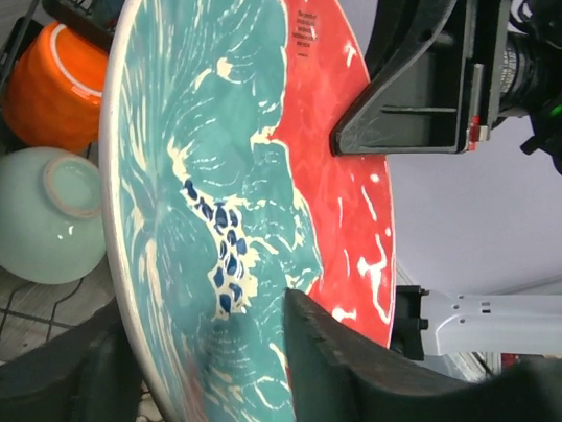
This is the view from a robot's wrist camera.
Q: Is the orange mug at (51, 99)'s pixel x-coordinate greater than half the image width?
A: no
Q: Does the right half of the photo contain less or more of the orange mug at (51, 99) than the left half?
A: less
